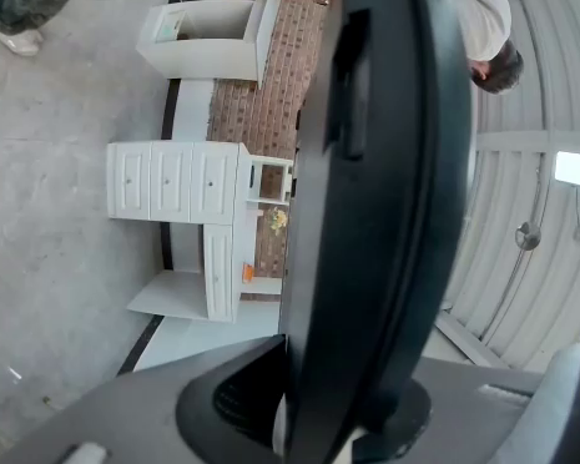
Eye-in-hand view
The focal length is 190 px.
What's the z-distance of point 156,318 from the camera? 1316 millimetres
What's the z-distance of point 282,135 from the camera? 1444 millimetres
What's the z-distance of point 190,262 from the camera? 1564 millimetres
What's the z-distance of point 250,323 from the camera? 1484 millimetres
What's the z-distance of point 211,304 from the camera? 1010 millimetres
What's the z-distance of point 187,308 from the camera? 1095 millimetres
